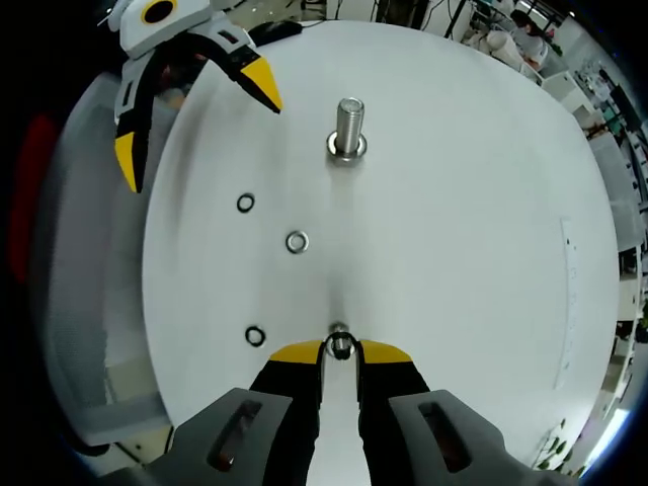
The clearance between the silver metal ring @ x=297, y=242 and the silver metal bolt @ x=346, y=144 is 6.6 cm.
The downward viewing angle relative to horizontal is 80°.
